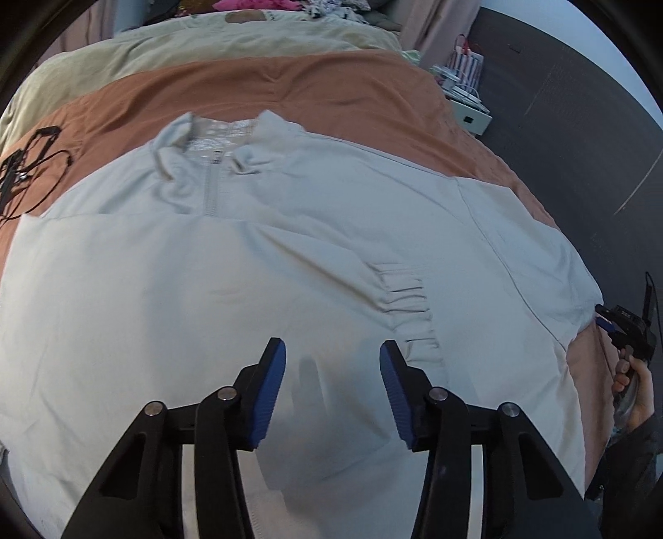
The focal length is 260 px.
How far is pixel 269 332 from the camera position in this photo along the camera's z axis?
0.15 metres

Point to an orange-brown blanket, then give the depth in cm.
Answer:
[323,87], 38.6 cm

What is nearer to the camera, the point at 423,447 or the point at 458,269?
the point at 423,447

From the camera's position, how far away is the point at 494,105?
1008 millimetres

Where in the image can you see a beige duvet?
(165, 46)

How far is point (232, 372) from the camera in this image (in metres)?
0.13

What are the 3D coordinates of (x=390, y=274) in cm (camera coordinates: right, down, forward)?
(5.0, -0.5, 19.9)

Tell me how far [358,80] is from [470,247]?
417 mm

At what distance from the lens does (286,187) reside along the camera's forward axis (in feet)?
0.83

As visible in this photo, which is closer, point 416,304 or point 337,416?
point 337,416

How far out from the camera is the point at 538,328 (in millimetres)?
192

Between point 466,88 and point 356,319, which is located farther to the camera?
point 466,88

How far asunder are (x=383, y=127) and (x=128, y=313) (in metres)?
0.45

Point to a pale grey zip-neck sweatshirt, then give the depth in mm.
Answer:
(289, 232), 209 mm

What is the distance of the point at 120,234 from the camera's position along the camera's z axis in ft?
0.58

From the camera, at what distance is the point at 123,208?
195 millimetres

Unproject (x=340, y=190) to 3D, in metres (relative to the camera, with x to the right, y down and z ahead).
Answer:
(0.014, -0.098, 0.264)

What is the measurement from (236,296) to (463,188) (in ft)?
1.10

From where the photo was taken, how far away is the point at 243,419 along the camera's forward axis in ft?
0.22

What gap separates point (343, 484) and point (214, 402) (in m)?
0.11
